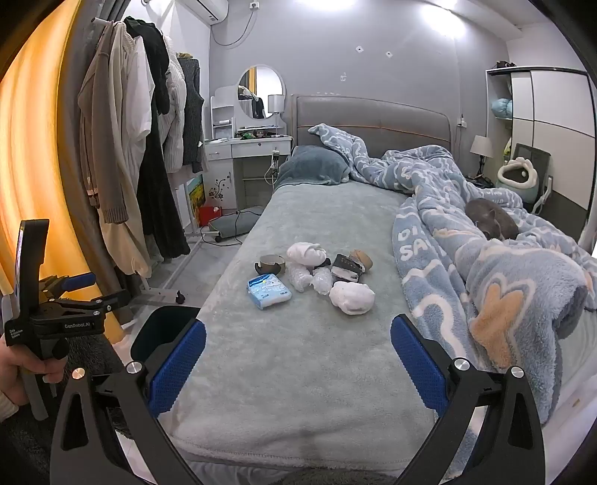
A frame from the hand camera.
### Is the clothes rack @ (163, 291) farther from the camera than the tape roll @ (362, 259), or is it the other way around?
clothes rack

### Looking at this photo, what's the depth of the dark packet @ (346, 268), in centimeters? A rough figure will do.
41

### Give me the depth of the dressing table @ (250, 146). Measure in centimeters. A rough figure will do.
165

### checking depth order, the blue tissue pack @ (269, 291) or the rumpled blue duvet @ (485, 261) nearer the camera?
rumpled blue duvet

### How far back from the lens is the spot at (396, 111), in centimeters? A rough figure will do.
159

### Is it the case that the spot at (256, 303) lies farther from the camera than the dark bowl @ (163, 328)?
no

